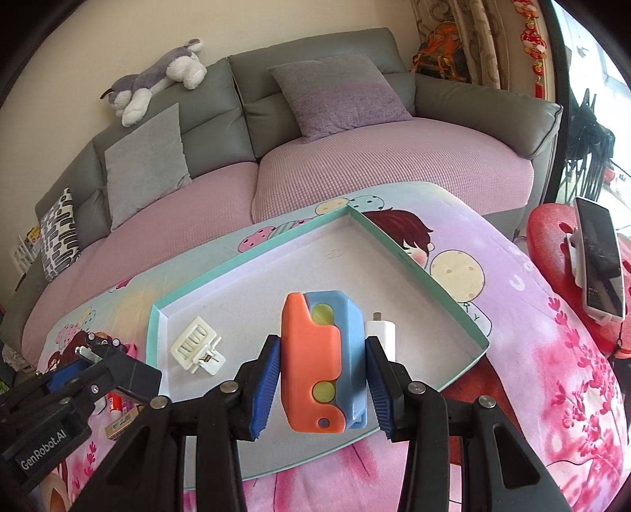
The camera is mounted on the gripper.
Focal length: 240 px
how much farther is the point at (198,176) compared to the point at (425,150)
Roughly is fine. Around 31cm deeper.
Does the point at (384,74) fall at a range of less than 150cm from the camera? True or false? true
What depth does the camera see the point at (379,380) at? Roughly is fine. Estimated at 9cm.
